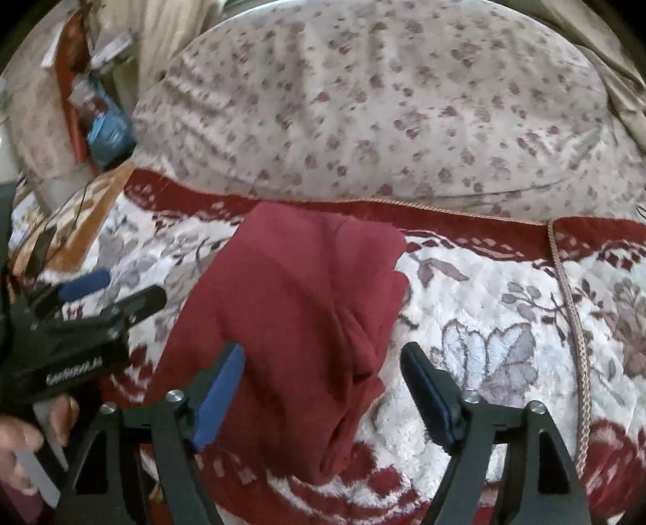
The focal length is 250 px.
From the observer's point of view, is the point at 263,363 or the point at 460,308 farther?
the point at 460,308

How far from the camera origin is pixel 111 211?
44.8 cm

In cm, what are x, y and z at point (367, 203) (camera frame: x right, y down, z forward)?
(8.4, -11.1, 46.5)

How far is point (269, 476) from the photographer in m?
0.14

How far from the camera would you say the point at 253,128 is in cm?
51.3

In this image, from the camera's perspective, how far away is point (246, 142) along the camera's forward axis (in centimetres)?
52.0

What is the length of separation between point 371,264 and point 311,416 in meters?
0.12

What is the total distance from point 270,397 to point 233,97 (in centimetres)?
65.8

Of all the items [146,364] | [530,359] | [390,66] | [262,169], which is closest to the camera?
[530,359]

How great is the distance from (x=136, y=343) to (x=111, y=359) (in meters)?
0.22

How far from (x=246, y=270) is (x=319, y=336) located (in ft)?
0.32

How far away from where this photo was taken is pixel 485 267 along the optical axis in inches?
11.76

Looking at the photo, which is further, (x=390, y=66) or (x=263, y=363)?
(x=390, y=66)

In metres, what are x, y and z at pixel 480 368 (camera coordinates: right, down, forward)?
(0.147, 0.096, 0.187)

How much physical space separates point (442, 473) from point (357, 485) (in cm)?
6.9

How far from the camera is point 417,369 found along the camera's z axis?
8.9 centimetres

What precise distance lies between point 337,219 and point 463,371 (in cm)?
19.6

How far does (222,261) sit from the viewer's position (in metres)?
0.24

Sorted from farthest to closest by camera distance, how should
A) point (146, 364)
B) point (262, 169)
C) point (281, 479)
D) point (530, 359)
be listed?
1. point (262, 169)
2. point (146, 364)
3. point (530, 359)
4. point (281, 479)

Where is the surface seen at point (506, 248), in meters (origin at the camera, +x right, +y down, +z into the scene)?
(0.296, -0.026, 0.332)

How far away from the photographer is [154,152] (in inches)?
25.34

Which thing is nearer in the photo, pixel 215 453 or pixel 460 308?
pixel 215 453

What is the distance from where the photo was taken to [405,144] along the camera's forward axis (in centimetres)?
41.8
